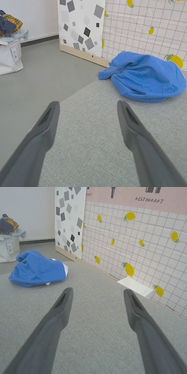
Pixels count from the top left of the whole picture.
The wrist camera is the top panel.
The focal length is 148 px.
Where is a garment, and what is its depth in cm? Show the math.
Pixel: (146, 78)
Opposite edges: (108, 67), (184, 90)
Span in pixels = √((184 - 108)² + (90 - 67)²) = 79 px
Physical span ≈ 18.0 cm
Distance = focal length × physical span / span in pixels = 148 × 18.0 / 79 = 33.7 cm
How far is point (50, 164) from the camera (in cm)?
23.4
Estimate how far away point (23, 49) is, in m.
1.782
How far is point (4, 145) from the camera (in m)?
0.689
